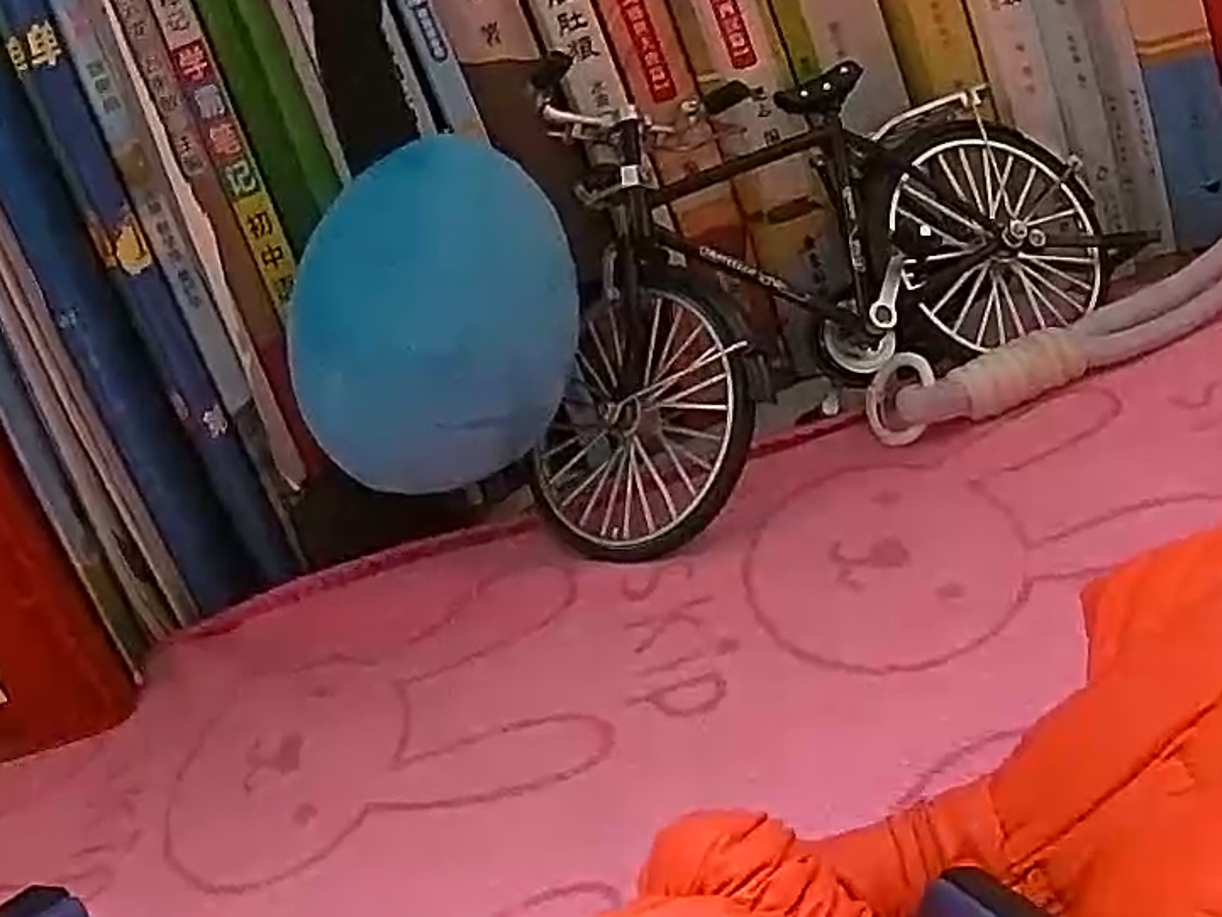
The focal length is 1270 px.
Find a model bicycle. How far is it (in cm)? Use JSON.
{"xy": [970, 229], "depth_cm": 28.5}
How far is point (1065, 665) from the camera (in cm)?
19.8
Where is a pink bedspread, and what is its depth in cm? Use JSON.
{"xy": [358, 811], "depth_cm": 23.6}
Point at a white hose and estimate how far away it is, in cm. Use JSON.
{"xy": [1177, 305], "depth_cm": 26.8}
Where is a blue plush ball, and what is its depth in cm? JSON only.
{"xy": [433, 312], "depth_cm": 25.5}
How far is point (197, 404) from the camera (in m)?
0.29
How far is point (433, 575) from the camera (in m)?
0.30
